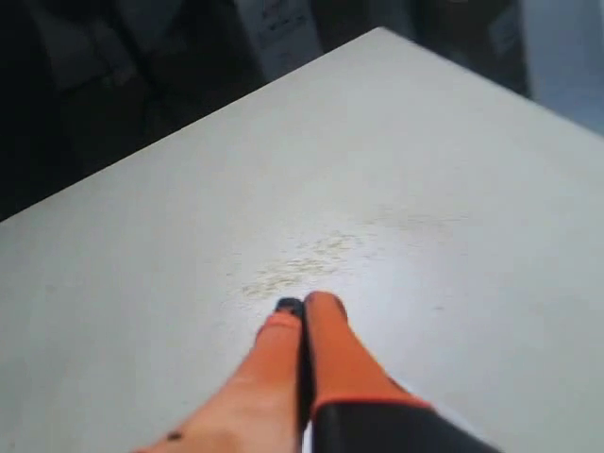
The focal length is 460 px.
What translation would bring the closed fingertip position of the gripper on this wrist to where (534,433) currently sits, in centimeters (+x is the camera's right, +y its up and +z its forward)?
(15.0, -11.4, 18.5)

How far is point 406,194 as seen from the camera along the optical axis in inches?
19.51

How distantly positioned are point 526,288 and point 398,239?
121mm

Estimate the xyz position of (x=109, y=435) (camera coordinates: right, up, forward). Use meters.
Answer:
(-0.165, -0.197, 0.405)

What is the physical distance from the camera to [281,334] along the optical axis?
3.70 inches

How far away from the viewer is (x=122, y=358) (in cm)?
46.2

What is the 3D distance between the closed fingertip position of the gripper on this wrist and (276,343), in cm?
3.1

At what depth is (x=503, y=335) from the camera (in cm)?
35.7

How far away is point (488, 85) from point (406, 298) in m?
0.32

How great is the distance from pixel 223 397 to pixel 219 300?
1.348 feet

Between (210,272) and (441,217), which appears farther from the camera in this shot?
(210,272)

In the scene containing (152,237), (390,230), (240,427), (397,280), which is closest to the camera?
(240,427)

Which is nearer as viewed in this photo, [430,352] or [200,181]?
[430,352]

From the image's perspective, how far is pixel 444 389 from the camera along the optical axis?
0.34 meters

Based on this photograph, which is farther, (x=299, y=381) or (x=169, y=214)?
(x=169, y=214)

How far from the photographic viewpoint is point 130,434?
398mm

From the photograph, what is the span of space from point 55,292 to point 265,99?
407 millimetres

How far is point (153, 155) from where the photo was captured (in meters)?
0.74

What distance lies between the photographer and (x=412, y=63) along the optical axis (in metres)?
0.68

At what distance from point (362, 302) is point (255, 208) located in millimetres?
200

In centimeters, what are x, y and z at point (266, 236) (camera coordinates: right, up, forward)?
(-3.8, -3.4, 52.0)

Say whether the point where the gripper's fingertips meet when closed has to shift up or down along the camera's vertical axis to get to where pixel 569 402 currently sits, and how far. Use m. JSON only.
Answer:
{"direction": "down", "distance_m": 0.096}

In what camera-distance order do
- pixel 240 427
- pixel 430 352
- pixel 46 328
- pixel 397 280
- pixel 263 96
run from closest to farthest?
1. pixel 240 427
2. pixel 430 352
3. pixel 397 280
4. pixel 46 328
5. pixel 263 96

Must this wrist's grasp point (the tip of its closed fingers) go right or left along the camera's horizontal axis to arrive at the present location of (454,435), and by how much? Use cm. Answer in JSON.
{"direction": "right", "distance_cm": 1.8}

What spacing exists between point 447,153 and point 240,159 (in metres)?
0.28

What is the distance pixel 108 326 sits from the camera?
500mm

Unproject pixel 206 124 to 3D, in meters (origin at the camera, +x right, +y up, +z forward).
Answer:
(-0.153, 0.133, 0.753)
